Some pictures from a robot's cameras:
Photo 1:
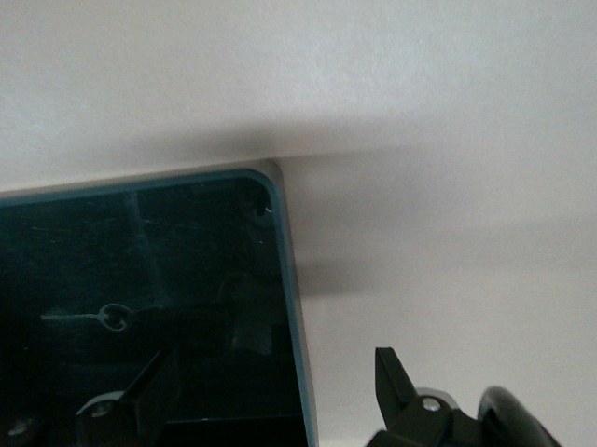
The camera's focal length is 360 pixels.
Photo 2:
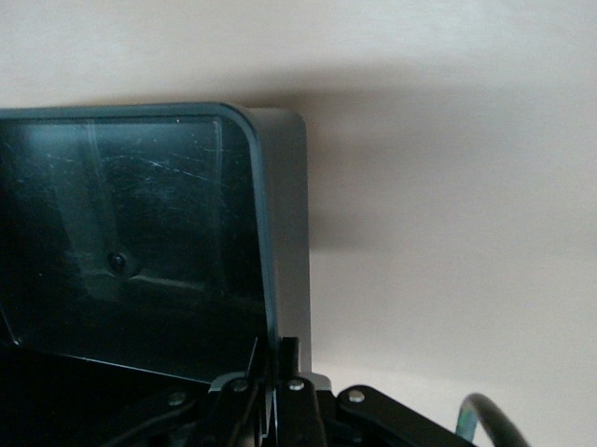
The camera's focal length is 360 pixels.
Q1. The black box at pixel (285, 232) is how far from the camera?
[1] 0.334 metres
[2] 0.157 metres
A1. 2

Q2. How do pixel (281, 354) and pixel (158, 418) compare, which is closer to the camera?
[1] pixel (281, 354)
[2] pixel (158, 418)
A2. 2

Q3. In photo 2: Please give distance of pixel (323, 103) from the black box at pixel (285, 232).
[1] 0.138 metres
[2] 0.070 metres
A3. 1

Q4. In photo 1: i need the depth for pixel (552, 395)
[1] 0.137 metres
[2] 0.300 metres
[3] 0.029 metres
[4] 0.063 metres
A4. 2

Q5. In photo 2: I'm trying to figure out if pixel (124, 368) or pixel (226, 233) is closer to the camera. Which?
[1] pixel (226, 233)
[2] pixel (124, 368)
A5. 1

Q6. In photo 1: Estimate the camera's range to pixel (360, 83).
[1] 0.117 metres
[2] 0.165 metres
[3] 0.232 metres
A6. 3

